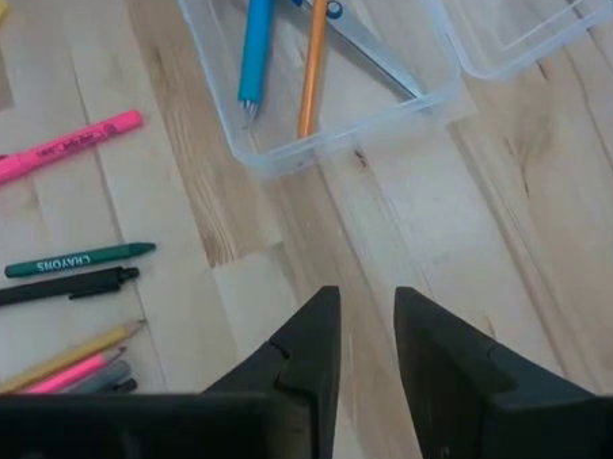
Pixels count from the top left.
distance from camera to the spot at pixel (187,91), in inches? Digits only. 11
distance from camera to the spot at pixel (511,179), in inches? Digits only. 10
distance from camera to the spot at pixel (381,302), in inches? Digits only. 9
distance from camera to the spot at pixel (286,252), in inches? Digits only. 10
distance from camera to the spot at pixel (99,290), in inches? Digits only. 10
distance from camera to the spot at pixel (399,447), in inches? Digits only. 9
